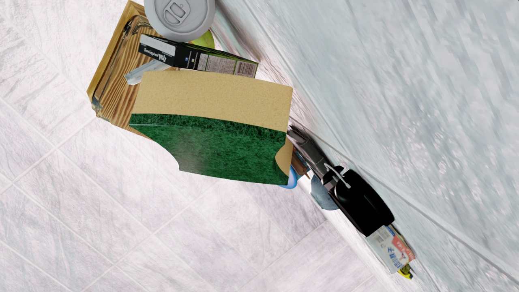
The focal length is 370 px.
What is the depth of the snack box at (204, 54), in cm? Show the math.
Opposite edges: (139, 45), (256, 71)
Actual size ≈ 16.7 cm
Size in pixels = √((256 − 139)² + (71 − 45)²) = 120 px
Depth = focal length × actual size / size in pixels = 370 × 16.7 / 120 = 51.5 cm
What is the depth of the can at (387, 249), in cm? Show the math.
Opposite edges: (360, 233), (392, 273)
Actual size ≈ 7.6 cm
Size in pixels = √((392 − 360)² + (273 − 233)²) = 51 px
Depth = focal length × actual size / size in pixels = 370 × 7.6 / 51 = 55.1 cm
